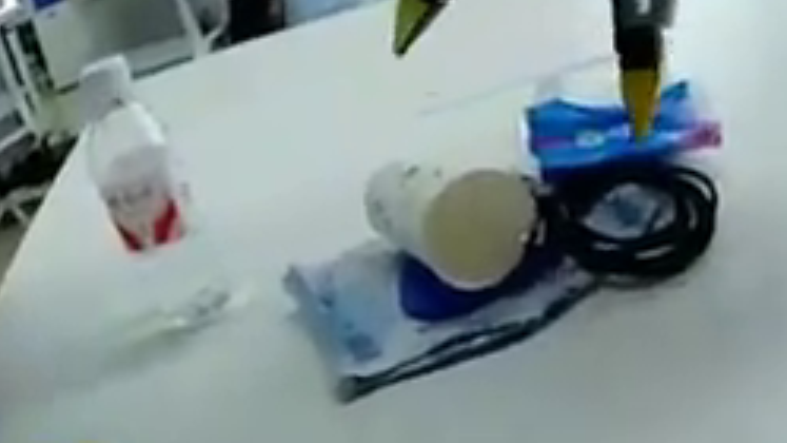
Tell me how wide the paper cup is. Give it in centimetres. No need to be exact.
6

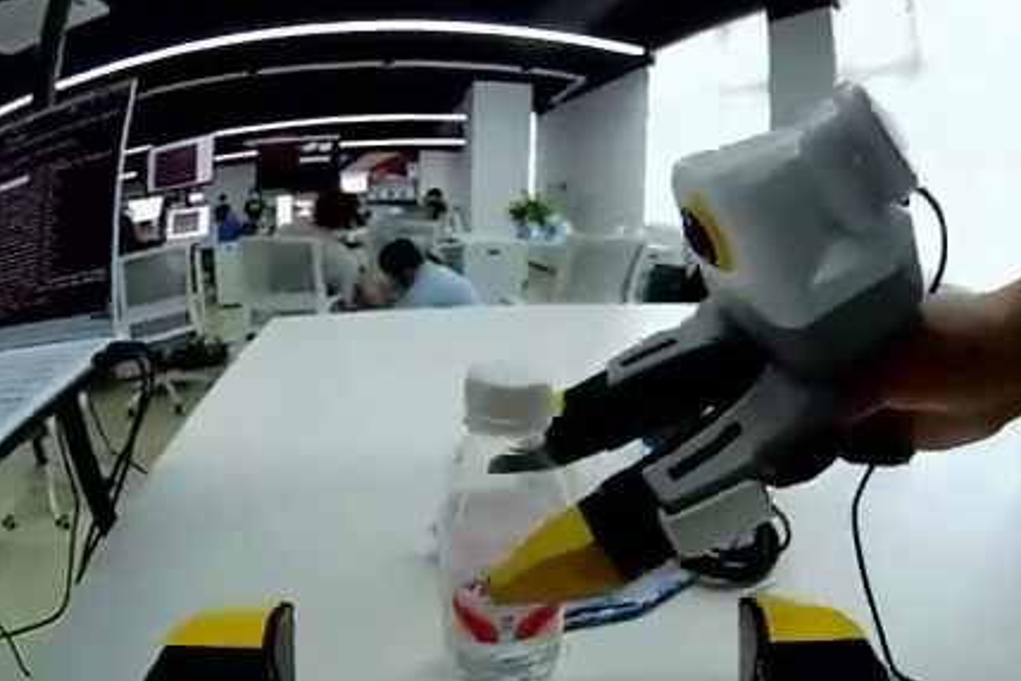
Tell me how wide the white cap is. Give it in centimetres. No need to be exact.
3

